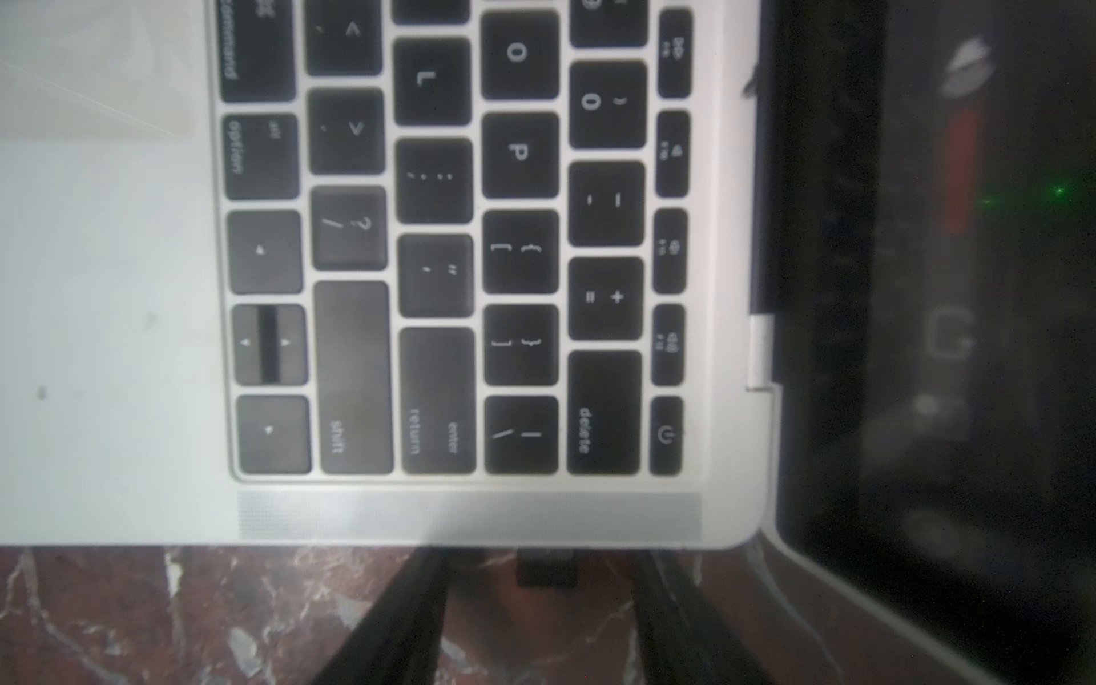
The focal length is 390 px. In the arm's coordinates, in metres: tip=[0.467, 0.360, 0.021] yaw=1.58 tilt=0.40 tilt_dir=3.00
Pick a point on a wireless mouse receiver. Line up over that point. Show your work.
Wireless mouse receiver: at (546, 567)
Spot straight below the gripper: (541, 557)
Offset right in the picture ≈ 0.000 m
Offset up in the picture ≈ 0.002 m
Picture right, in the arm's axes = (cos(yaw), sin(yaw)) = (cos(1.58), sin(1.58)) = (-0.009, 1.000)
Picture up, in the arm's axes = (-sin(yaw), cos(yaw)) = (-1.000, -0.009)
Move = offset right × picture right + offset up × picture up = 0.000 × (-0.009, 1.000) + 0.002 × (-1.000, -0.009) = (-0.002, 0.000) m
New position = tip + move = (0.467, 0.360) + (-0.002, 0.000) = (0.465, 0.360) m
Length of the move = √((-0.002)² + 0.000²) = 0.002 m
Lined up before the move (within 0.02 m)? 0.002 < 0.02, so yes
